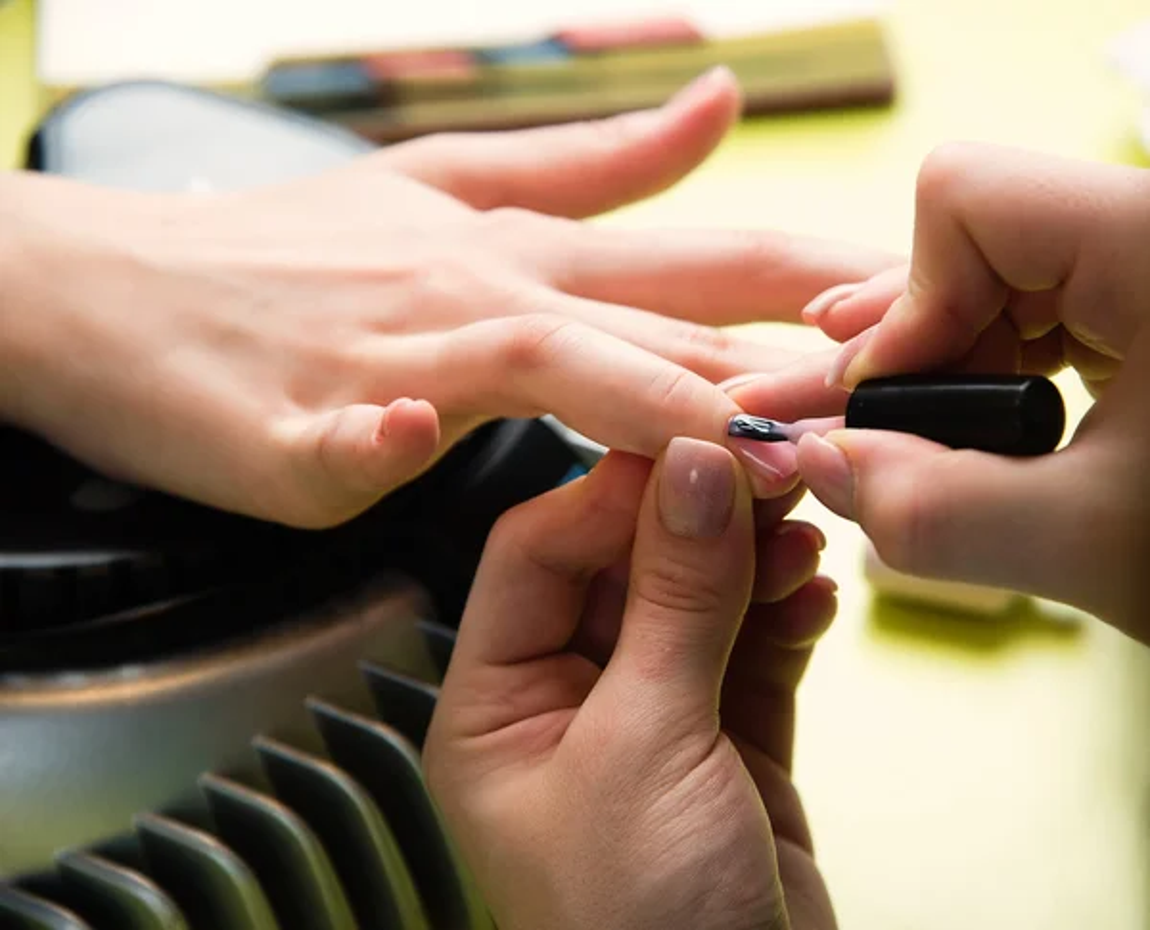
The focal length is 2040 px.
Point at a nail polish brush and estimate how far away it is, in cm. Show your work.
Location: (938, 413)
Endpoints: (731, 420), (1064, 409)
Apparent span = √((1064 − 731)² + (420 − 409)²) = 333 px
Real span ≈ 5.8 cm
Distance from the camera = focal length × real span / apparent span = 2040 × 5.8 / 333 = 35.5 cm
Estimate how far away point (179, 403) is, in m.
0.458
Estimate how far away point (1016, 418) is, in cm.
34.7
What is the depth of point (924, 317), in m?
0.382
